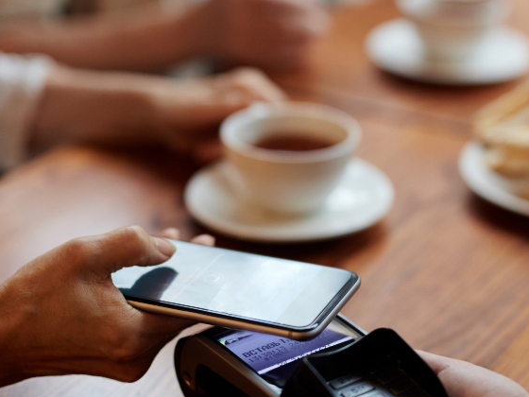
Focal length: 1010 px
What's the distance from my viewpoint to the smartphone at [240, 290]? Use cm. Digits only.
55.7
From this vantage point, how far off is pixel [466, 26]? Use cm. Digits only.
96.6
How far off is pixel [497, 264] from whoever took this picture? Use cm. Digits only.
68.6
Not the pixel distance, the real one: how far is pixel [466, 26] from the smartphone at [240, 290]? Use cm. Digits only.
49.4
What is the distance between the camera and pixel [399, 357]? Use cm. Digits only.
53.9
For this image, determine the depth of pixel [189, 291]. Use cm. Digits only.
55.6
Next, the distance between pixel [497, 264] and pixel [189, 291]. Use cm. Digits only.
23.1
